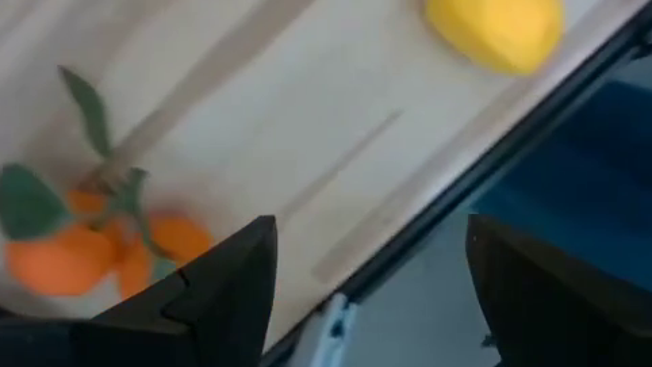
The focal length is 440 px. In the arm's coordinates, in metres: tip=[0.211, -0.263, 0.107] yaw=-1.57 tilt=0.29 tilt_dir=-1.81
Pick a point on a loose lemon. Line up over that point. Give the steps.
Loose lemon: at (494, 4)
Spot straight below the gripper: (285, 104)
Gap right in the image ≈ 0.079 m
Gap up in the image ≈ 0.047 m
Image right, in the arm's axes = (cos(yaw), sin(yaw)) = (cos(-1.57), sin(-1.57)) = (0.001, -1.000)
Image up, in the arm's axes = (-sin(yaw), cos(yaw)) = (1.000, 0.001)
Move = gap right · image right + gap up · image up = 0.079 · (0.001, -1.000) + 0.047 · (1.000, 0.001) = (0.047, -0.079) m
Goal = tip + move = (0.211, -0.263) + (0.047, -0.079) = (0.258, -0.342) m
Distance to move = √(0.047² + (-0.079)²) = 0.092 m
Lined up already (within 0.02 m)? 0.092 ≥ 0.02, so no
